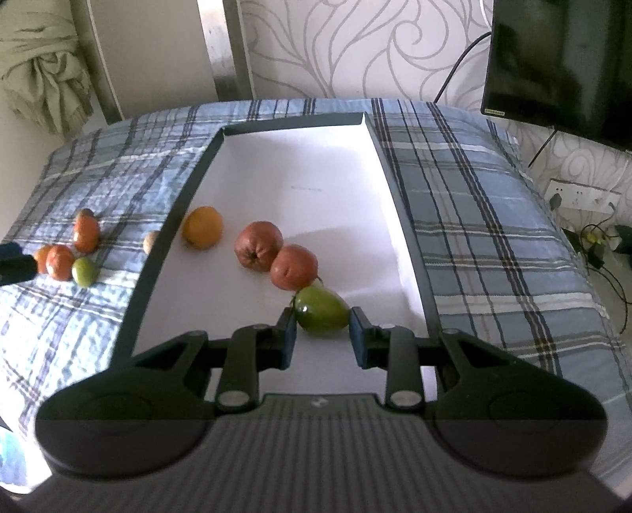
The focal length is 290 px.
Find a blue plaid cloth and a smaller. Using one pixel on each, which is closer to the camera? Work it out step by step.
Blue plaid cloth: at (474, 221), depth ~ 23.8 cm
Smaller: at (293, 266), depth ~ 18.1 cm
Compare the depths: 18.1 < 23.8
Answer: smaller
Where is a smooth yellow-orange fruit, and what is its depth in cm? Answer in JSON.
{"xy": [202, 228], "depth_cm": 21.9}
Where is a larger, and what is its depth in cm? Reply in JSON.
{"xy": [258, 246], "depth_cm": 19.4}
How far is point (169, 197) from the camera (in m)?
0.296
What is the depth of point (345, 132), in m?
0.322
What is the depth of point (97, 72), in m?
0.448
